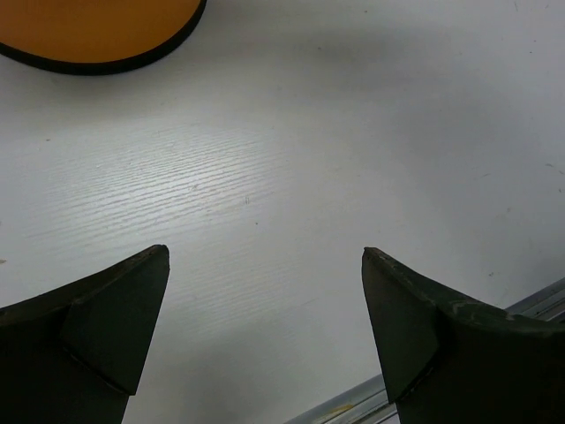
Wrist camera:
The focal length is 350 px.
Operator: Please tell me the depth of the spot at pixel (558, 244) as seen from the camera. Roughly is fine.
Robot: Somewhere near 44cm.
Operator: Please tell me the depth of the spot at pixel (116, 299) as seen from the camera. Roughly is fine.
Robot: Somewhere near 10cm.
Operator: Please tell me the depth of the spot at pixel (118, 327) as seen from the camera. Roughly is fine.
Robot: Somewhere near 11cm.
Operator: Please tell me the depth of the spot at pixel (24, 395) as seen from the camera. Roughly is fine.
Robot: Somewhere near 7cm.
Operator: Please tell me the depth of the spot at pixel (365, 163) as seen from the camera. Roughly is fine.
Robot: Somewhere near 37cm.
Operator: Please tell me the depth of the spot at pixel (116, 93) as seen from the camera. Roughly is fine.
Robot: Somewhere near 30cm.
